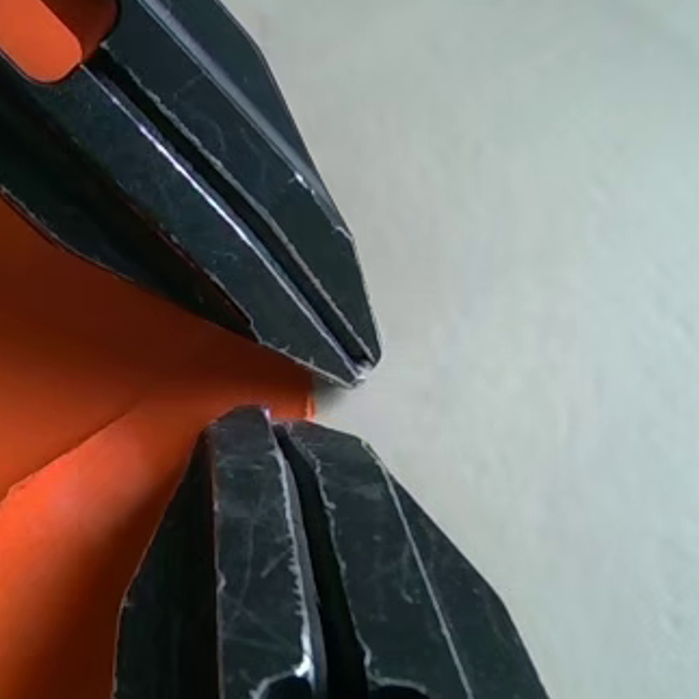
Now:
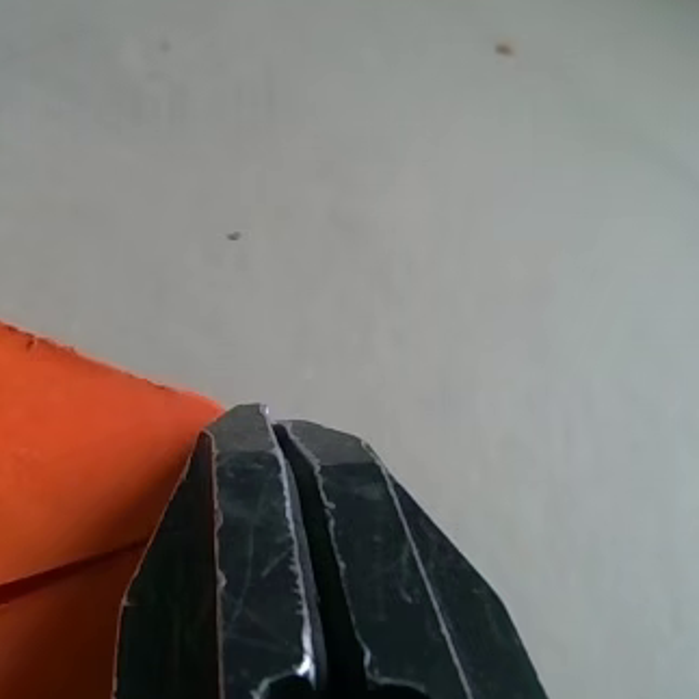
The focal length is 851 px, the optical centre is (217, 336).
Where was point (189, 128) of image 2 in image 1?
hidden
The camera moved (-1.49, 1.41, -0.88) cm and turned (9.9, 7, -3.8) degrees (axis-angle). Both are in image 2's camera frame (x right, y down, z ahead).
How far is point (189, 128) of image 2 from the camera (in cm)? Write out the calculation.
Match in image 1: hidden, so can't triangulate
Depth ~ 14.2 cm
